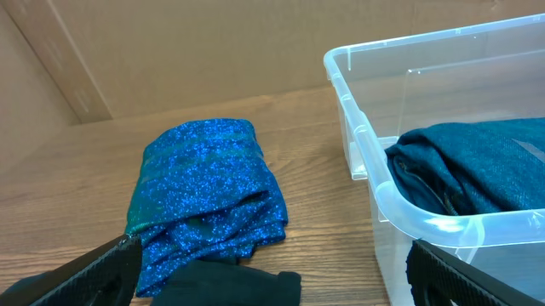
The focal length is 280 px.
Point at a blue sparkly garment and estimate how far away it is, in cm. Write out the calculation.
Pixel: (209, 212)
Edge pixels: (126, 227), (267, 170)
Apparent size = √((267 − 126)² + (227 − 170)²) = 152 px
Actual size ≈ 15.8 cm
Depth = focal length × actual size / apparent size = 280 × 15.8 / 152 = 29.1 cm
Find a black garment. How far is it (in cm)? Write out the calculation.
Pixel: (207, 283)
Edge pixels: (167, 283), (300, 283)
Apparent size = 300 − 167 = 133 px
Actual size ≈ 11.2 cm
Depth = focal length × actual size / apparent size = 280 × 11.2 / 133 = 23.6 cm
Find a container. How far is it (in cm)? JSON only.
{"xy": [461, 75], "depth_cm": 32.9}
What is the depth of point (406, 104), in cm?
35.4
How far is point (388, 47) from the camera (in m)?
0.32
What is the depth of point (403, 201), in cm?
12.4
